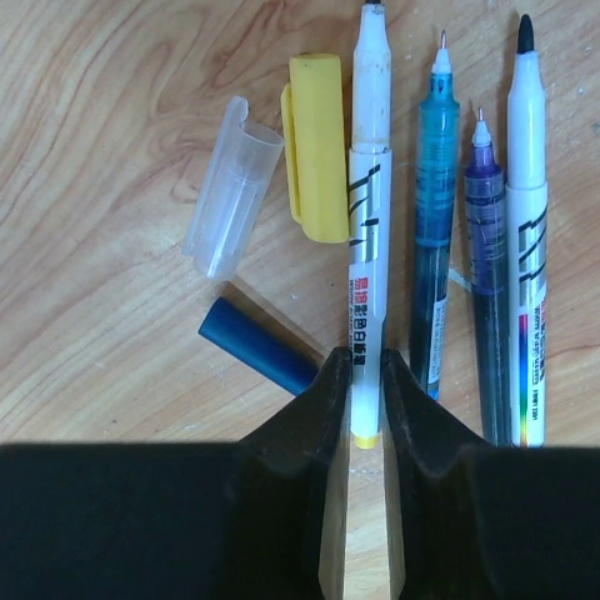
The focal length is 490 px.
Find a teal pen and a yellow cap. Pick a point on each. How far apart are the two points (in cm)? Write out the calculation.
Teal pen: pixel (438, 140), depth ≈ 11.0 cm
Yellow cap: pixel (313, 94), depth ≈ 10.5 cm
Offset in the image plane ≈ 2.9 cm
Depth offset = 11.0 - 10.5 = 0.5 cm
Straight-line distance = √(offset in the image plane² + depth offset²) = √(2.9² + 0.5²) = 2.9 cm
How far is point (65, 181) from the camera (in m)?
0.123
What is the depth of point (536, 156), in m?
0.111
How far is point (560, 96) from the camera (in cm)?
11.1
